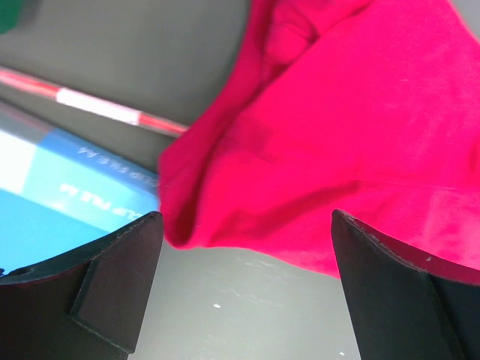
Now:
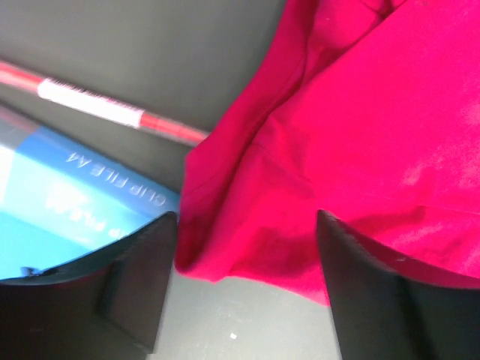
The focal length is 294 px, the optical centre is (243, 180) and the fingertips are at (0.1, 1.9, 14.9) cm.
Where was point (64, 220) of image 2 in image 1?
[75, 201]
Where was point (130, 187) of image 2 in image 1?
[131, 173]
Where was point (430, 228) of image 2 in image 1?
[363, 197]
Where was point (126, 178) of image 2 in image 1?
[127, 166]
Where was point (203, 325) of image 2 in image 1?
[190, 295]
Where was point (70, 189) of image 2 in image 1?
[81, 175]
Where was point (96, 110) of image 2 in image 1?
[102, 112]
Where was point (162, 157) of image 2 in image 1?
[154, 148]
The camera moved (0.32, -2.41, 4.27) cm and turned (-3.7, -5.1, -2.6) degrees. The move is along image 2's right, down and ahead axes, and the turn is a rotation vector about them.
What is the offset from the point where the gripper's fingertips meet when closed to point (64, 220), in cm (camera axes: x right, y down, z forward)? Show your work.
Match in image 1: (75, 201)
Lens distortion: small
With the camera's turn undone = (75, 201) rotated by (3.7, 5.1, 2.6) degrees = (108, 175)
Disparity in y = 175 - 220 = -45 px
Pixels from centre = 175 - 180 = -5 px
Depth = (focal length × move down - pixels from centre × move ahead) / disparity = (294 × (-2.41) - (-5) × 4.27) / (-45) = (-708.54 - (-21.35)) / (-45) = -687.19 / (-45) = 15.3 cm
Right of the camera ≈ -9.5 cm
Down from the camera ≈ 2.1 cm
From the fingertips = (right, down, depth) - fingertips = (-9.5, 2.1, 15.3) - (0.1, 1.9, 14.9) = (-9.6, 0.2, 0.4) cm
Between the fingers? no
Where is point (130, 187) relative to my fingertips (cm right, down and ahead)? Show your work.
Match in image 1: (131, 173)
Lens distortion: small
With the camera's turn undone = (131, 173) rotated by (3.7, 5.1, 2.6) degrees = (161, 150)
Disparity in y = 150 - 187 = -37 px
Pixels from centre = 150 - 180 = -30 px
Depth = (focal length × move down - pixels from centre × move ahead) / disparity = (294 × (-2.41) - (-30) × 4.27) / (-37) = (-708.54 - (-128.1)) / (-37) = -580.44 / (-37) = 15.7 cm
Right of the camera = (x - centre x) × depth / focal length = (130 - 243) × 15.7 / 294 = -6.0 cm
Down from the camera = (y - centre y) × depth / focal length = (187 - 180) × 15.7 / 294 = 0.4 cm
From the fingertips = (right, down, depth) - fingertips = (-6.0, 0.4, 15.7) - (0.1, 1.9, 14.9) = (-6.1, -1.5, 0.8) cm
Between the fingers? no
